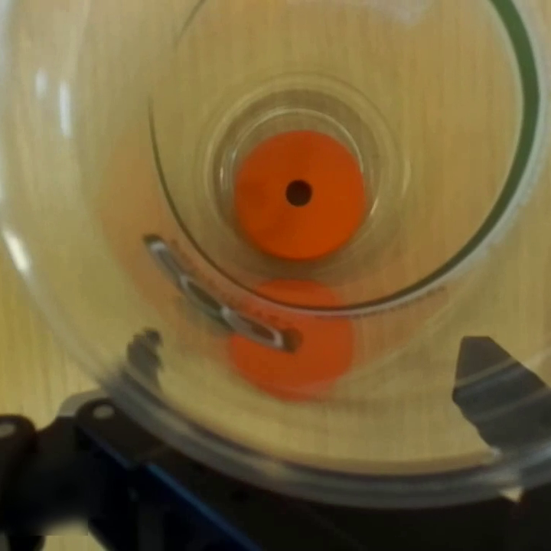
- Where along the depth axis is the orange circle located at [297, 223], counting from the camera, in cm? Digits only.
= 15.8
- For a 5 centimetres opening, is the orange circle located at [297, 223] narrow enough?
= Yes
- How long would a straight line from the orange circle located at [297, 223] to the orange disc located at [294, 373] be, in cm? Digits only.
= 4.6
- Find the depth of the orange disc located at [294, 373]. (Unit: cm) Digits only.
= 17.0
